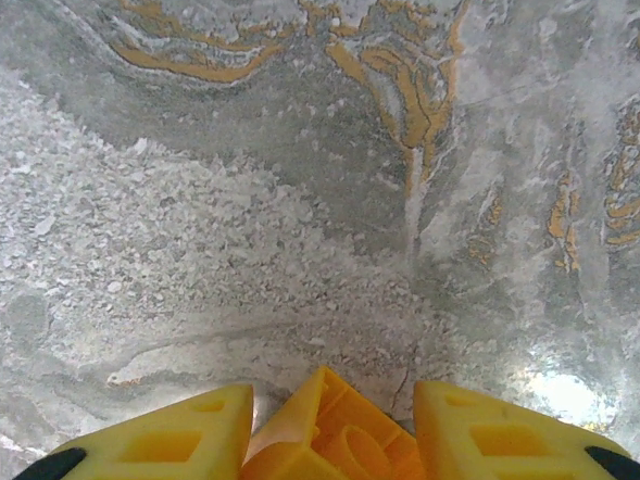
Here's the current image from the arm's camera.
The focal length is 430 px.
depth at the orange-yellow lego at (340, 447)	83 mm
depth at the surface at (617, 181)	87 mm
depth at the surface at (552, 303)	93 mm
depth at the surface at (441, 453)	69 mm
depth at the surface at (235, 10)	86 mm
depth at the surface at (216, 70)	88 mm
